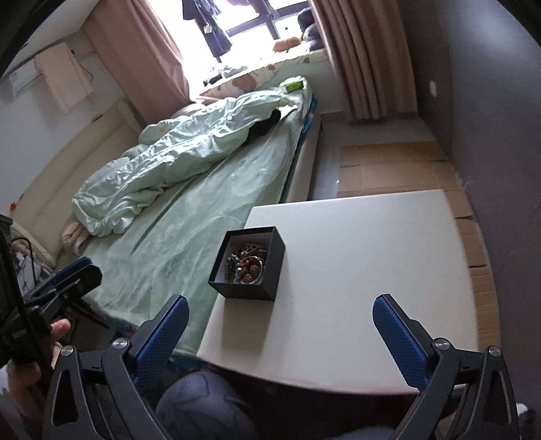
what is distance of the jewelry at (246, 262) to the camera
approx. 14.8 inches
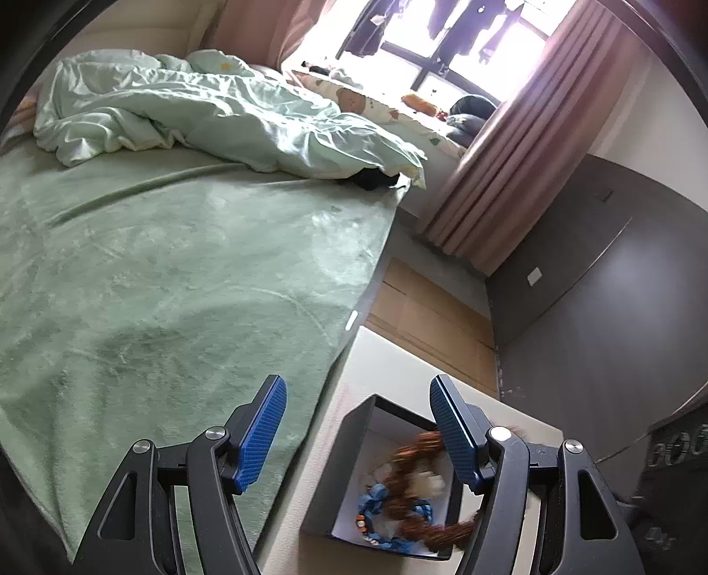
what is distance of the black box at (349, 446) to the camera
approx. 7.0 inches
